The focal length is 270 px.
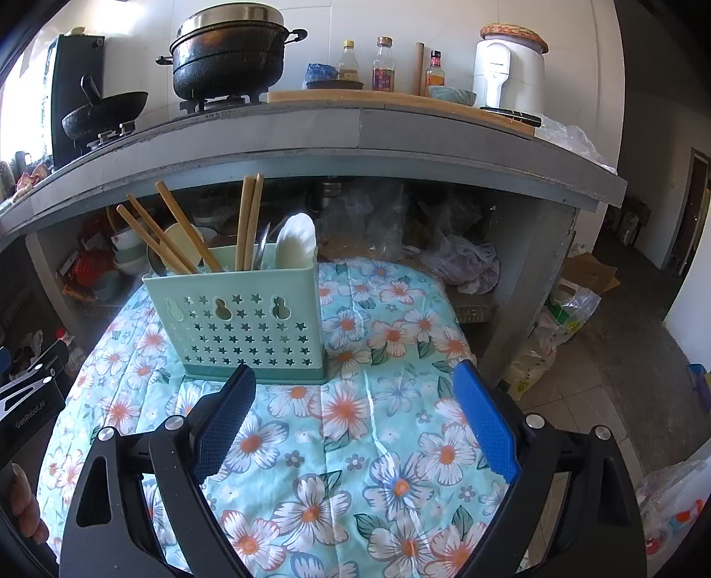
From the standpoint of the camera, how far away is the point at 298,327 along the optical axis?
253 mm

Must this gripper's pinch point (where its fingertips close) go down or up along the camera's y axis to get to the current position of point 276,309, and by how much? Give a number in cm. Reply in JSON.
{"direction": "up", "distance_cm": 2.2}

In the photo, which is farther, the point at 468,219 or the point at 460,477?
the point at 468,219

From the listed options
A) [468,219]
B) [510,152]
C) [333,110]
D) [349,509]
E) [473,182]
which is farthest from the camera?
[468,219]

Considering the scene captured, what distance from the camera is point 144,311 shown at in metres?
0.361

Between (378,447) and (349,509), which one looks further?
(378,447)

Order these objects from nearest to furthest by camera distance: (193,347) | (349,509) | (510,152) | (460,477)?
(349,509) < (460,477) < (193,347) < (510,152)

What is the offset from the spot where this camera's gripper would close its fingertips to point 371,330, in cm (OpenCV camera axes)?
(2.3, 1.1, 22.4)

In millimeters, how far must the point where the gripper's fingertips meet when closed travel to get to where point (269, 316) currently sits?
138

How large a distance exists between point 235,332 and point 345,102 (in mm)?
307

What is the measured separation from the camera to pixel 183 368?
0.293m

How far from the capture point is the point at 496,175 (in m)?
0.385

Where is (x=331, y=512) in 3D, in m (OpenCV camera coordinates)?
(-0.018, 0.186, 0.177)

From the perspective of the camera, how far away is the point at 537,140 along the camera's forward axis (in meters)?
0.310

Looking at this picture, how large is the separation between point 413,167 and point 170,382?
45.4 cm

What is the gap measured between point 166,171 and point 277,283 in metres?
0.298

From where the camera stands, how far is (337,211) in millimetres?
599

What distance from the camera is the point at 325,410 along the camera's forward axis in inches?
10.11

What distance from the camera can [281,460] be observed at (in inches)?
8.39

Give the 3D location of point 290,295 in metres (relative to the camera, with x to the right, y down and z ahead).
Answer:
(-0.053, 0.001, 0.231)

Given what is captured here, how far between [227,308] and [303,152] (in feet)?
0.746

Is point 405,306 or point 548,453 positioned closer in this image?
point 548,453

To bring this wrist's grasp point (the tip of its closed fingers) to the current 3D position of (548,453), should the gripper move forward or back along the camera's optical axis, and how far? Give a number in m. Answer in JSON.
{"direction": "back", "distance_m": 0.079}

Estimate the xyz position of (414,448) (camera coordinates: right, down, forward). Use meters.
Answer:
(0.061, 0.151, 0.232)

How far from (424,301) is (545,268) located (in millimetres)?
360

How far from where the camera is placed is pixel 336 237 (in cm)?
61.5

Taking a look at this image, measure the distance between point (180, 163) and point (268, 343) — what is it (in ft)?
0.989
